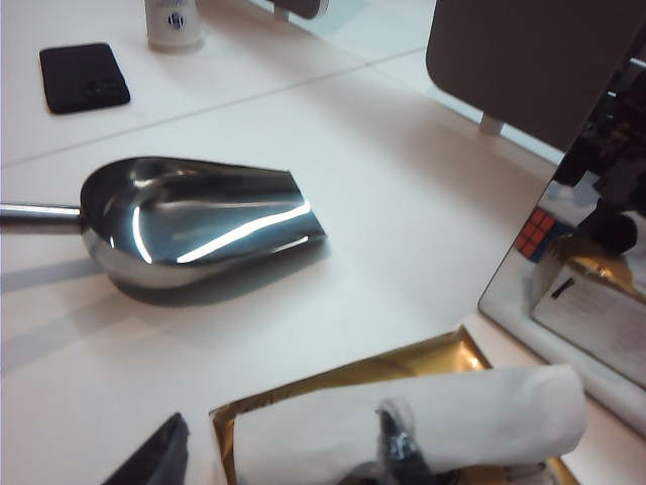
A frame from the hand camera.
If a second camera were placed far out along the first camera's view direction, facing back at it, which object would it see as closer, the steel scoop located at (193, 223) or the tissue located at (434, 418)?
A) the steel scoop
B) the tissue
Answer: A)
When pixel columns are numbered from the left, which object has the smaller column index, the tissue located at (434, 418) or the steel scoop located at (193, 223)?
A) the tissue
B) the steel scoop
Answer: B)
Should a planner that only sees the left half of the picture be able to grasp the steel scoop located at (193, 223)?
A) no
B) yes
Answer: B)
